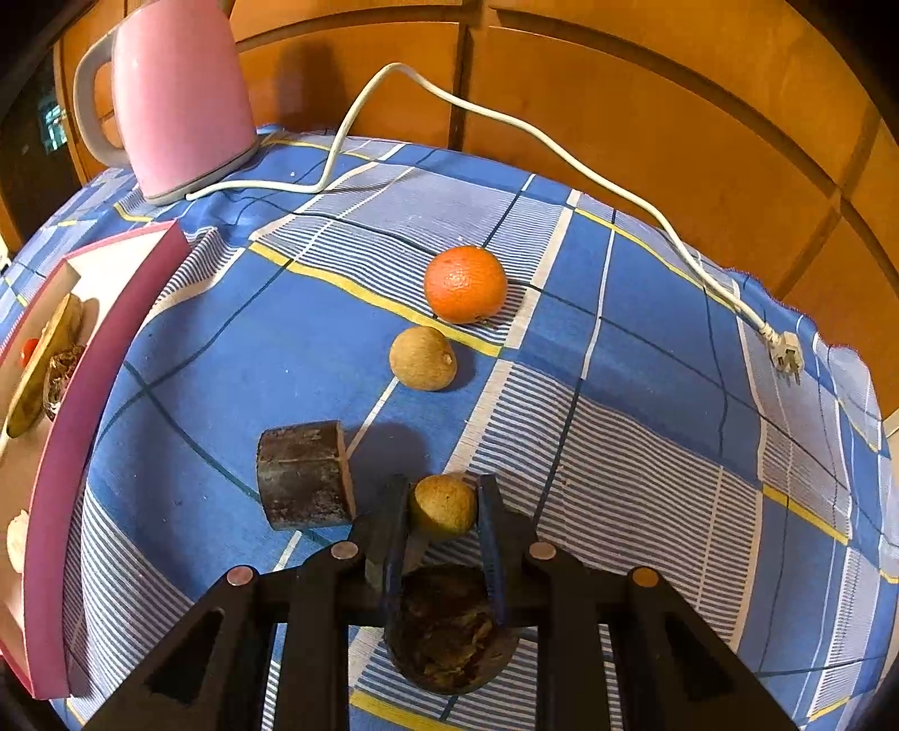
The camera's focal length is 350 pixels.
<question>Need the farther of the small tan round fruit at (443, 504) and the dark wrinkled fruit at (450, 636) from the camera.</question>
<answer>The small tan round fruit</answer>
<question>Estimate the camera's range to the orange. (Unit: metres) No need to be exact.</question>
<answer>0.14m</answer>
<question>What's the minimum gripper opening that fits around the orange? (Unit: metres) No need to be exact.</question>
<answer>0.04m</answer>
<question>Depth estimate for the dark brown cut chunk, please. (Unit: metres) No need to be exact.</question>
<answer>0.09m</answer>
